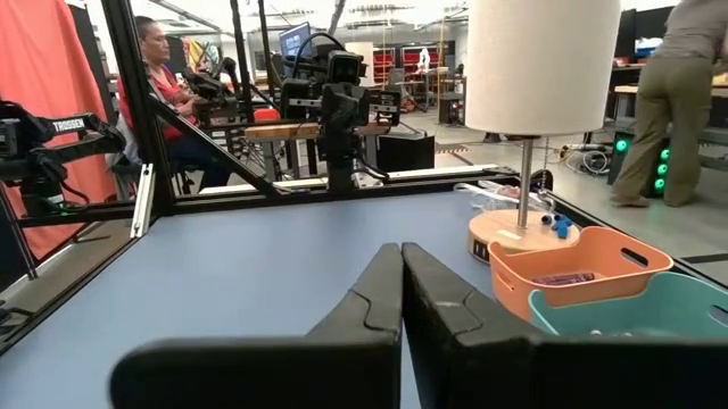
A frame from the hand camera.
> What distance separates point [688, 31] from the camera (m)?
2.263 metres, roughly.
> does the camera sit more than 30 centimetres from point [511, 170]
yep
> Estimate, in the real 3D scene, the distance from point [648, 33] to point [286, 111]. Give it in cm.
It's about 409.3 centimetres.
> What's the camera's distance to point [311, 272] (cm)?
48.7 centimetres, roughly.
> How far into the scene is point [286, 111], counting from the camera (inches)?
That's 22.2 inches.
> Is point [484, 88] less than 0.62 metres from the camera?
yep
